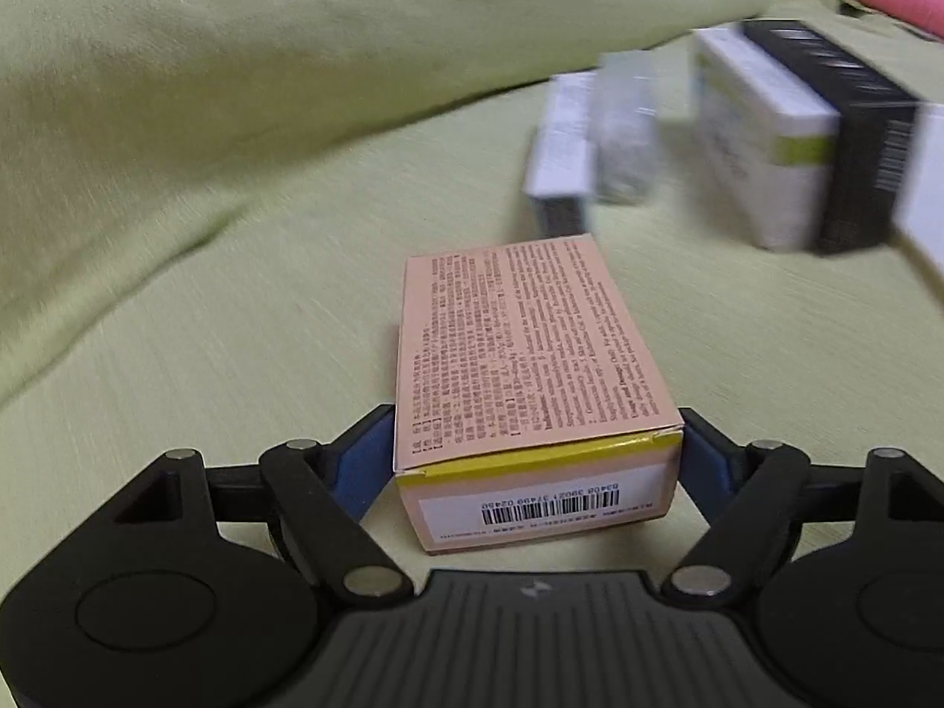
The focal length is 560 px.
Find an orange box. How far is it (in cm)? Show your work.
Pixel: (538, 421)
Opposite edges: (397, 408), (657, 372)
Span in pixels = √((657 − 397)² + (408 − 372)²) = 262 px
Real span ≈ 6.6 cm
Depth = focal length × real span / span in pixels = 560 × 6.6 / 262 = 14.1 cm
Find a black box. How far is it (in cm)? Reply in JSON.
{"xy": [874, 108], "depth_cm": 19.2}
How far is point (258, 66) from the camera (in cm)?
27.5
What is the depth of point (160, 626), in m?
0.044
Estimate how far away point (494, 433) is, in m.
0.126
